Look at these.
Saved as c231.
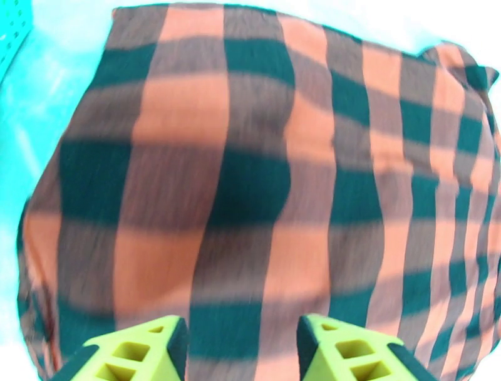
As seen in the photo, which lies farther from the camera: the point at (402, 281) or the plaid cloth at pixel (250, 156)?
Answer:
The point at (402, 281) sits farther back.
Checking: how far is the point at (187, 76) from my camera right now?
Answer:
Roughly 143 millimetres from the viewpoint.
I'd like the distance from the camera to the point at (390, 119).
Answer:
I'd say 179 millimetres.
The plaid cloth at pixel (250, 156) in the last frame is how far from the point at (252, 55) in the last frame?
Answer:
Best guess: 70 millimetres.
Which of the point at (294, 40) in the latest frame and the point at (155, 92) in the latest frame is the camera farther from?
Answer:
The point at (294, 40) in the latest frame is more distant.
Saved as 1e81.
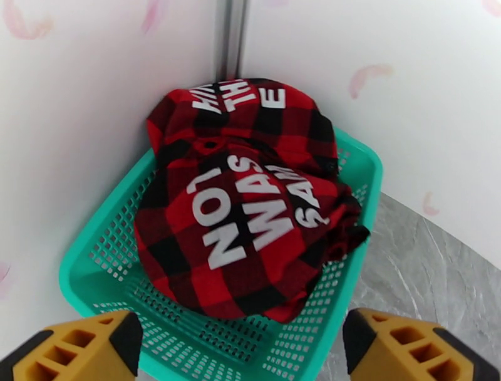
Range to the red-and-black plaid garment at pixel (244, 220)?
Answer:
229 millimetres.
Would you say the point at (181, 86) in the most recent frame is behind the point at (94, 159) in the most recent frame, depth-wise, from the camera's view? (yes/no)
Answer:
yes
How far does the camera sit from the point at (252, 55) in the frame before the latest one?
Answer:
I'd estimate 153 millimetres.
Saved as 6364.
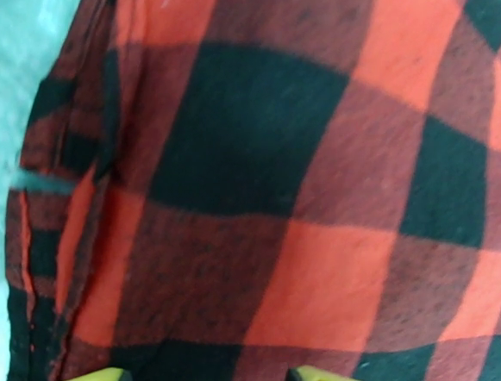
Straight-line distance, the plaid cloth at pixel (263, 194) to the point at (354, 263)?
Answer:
About 37 millimetres, straight-line.
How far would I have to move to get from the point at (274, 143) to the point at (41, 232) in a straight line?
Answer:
The distance is about 71 millimetres.
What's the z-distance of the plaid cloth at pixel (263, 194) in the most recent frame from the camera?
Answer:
The plaid cloth at pixel (263, 194) in the most recent frame sits about 102 millimetres away.
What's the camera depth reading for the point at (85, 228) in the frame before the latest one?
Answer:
Looks like 230 millimetres.
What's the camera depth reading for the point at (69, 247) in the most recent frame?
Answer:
Roughly 89 millimetres from the viewpoint.
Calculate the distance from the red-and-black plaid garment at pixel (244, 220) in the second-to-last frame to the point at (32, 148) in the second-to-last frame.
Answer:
It's about 192 millimetres.
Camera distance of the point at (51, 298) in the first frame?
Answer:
Roughly 112 millimetres from the viewpoint.
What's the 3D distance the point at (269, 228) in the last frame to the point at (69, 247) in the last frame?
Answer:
56 millimetres or so.
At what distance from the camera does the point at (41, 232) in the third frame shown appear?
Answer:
Looks like 89 millimetres.
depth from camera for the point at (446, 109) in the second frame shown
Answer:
Estimated at 251 millimetres.
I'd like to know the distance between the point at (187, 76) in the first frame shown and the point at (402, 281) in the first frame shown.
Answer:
They're about 211 millimetres apart.
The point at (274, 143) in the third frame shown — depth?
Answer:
That's 102 millimetres.
